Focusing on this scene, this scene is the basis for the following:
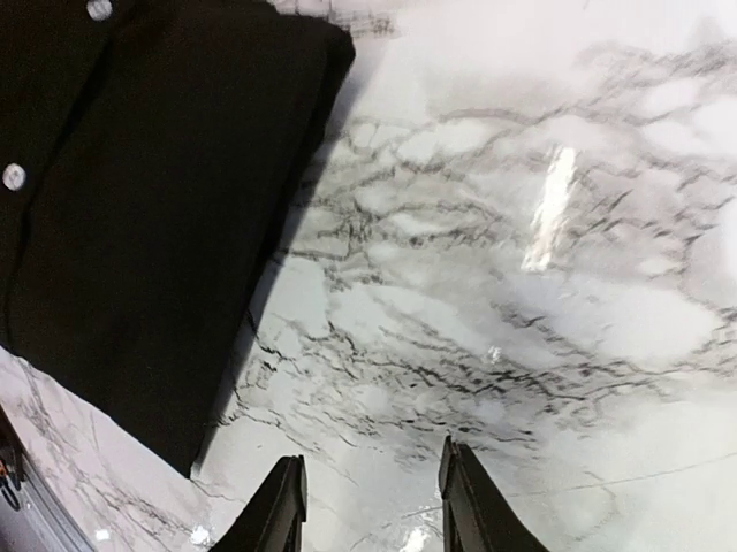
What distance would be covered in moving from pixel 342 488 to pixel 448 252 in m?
0.099

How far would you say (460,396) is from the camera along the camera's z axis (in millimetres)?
127

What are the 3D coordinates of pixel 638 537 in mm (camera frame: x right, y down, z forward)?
(99, 94, 94)

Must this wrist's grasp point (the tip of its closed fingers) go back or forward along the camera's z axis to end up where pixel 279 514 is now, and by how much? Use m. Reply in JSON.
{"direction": "back", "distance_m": 0.023}

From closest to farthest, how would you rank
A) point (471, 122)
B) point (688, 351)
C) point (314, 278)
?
point (688, 351)
point (471, 122)
point (314, 278)

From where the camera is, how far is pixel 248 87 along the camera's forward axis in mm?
135

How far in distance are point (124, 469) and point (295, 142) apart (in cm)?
21.9

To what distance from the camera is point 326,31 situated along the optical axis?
0.436 ft

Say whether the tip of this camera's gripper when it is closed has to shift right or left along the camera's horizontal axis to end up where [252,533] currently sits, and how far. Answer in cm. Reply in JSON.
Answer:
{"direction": "left", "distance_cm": 2.1}

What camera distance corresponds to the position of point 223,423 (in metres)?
0.165

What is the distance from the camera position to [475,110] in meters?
0.131

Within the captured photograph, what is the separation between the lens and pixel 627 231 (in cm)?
10.8

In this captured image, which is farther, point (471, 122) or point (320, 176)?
point (320, 176)

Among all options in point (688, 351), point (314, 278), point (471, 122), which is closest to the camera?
point (688, 351)

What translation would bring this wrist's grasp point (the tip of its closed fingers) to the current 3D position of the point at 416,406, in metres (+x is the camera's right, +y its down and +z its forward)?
(0.019, -0.005, 0.039)

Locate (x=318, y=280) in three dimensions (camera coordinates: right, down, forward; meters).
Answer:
(-0.016, 0.003, 0.151)

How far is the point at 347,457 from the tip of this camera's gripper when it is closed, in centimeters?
5.1

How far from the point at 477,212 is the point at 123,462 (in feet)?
0.796

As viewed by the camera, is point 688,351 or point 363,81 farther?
point 363,81

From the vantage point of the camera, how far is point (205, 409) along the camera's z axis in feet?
0.513

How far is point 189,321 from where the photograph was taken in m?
0.150

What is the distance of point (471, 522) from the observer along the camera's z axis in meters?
0.069

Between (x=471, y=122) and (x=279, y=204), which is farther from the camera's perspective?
(x=279, y=204)

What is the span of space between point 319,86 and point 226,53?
42 mm

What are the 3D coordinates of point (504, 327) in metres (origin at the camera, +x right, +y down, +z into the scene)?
(0.047, 0.018, 0.123)

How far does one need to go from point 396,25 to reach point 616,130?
0.321ft

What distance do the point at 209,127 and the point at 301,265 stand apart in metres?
0.065
